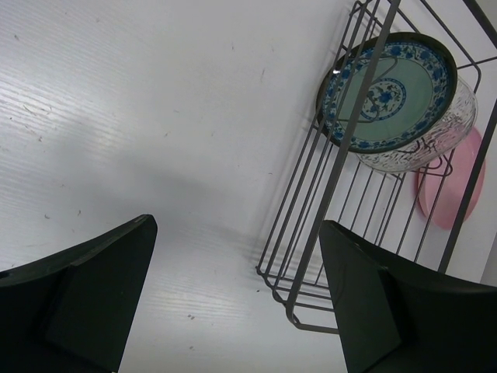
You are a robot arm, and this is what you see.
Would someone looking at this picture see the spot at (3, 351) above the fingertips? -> No.
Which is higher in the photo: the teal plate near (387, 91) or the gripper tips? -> In the photo, the teal plate near (387, 91) appears higher than the gripper tips.
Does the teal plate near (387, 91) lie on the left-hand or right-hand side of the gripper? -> Right, as far as I can tell.
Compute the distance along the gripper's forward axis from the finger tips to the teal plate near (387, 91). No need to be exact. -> 23 cm or so.
